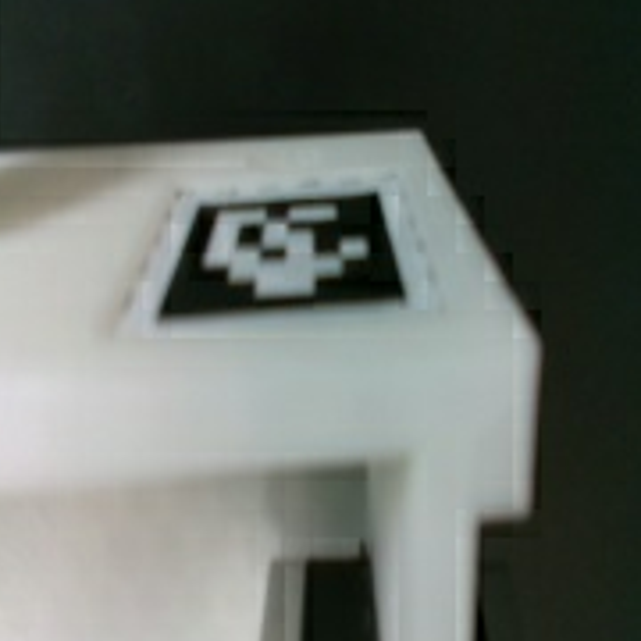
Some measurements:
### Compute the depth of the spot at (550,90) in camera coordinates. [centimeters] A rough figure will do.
about 12 centimeters

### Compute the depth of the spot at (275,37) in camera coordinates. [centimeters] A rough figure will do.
about 12 centimeters

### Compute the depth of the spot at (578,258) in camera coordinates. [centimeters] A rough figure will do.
about 13 centimeters

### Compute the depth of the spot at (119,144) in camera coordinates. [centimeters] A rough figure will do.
about 13 centimeters

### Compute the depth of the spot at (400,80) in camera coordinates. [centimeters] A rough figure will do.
about 12 centimeters

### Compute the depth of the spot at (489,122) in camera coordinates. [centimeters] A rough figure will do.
about 13 centimeters

